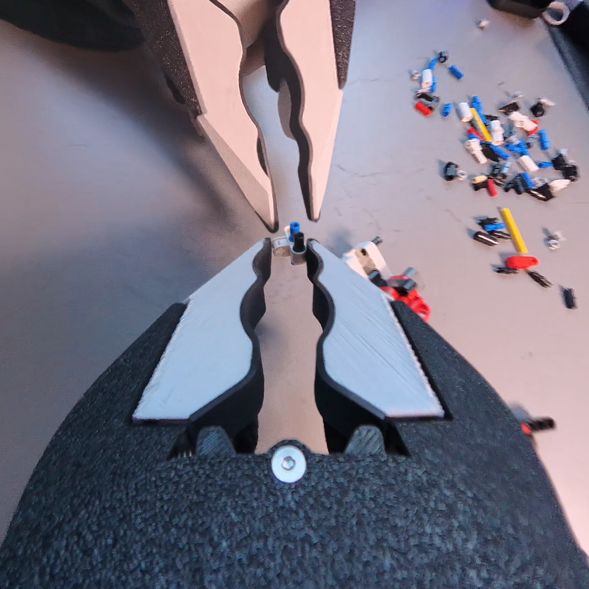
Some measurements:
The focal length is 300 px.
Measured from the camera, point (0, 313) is 5.5 in away.
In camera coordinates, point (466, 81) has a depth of 11.1 in.
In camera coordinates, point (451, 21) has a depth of 12.0 in.
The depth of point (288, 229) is 5.8 in.
